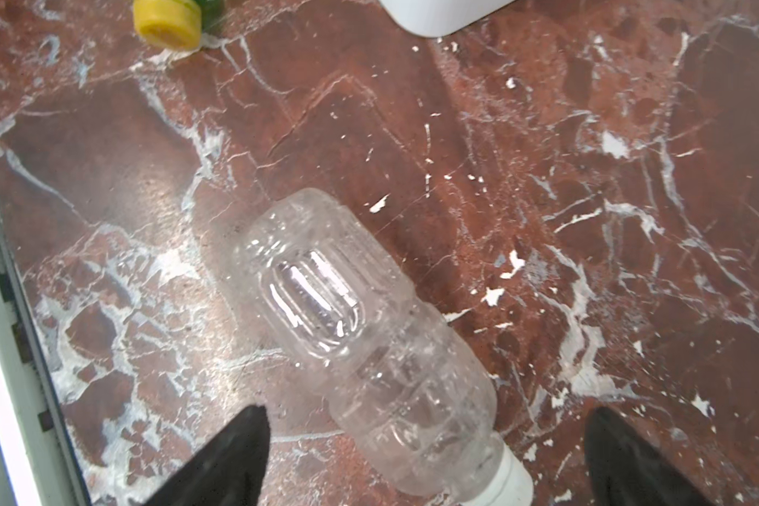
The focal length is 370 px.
lens-to-yellow cap distance (cm):
19
horizontal and vertical gripper correction for the yellow cap (cm; use signs: + is right and up):
(-13, 9)
